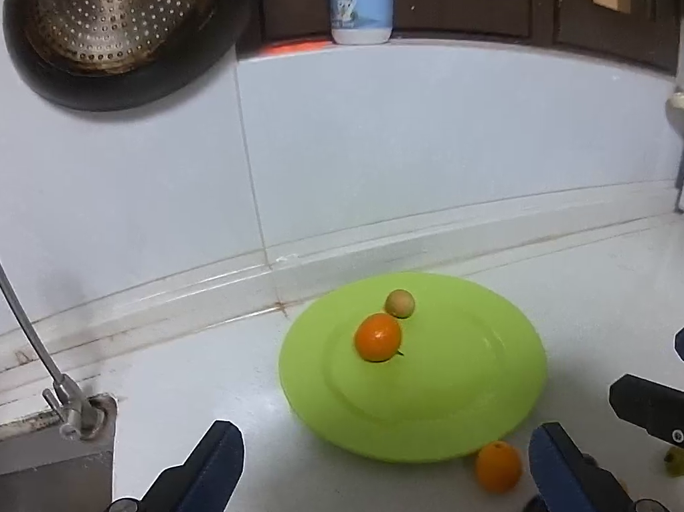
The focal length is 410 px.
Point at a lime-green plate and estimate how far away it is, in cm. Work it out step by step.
Location: (466, 379)
Edges: (279, 367), (545, 367)
Span in pixels = 545 - 279 = 266 px
Physical span ~ 21.2 cm
Distance = focal length * physical span / span in pixels = 410 * 21.2 / 266 = 32.7 cm
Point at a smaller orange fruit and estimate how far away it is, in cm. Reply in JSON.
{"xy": [496, 461], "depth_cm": 23.3}
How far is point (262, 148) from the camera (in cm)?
32.8
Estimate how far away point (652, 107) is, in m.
0.47
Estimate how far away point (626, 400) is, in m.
0.13
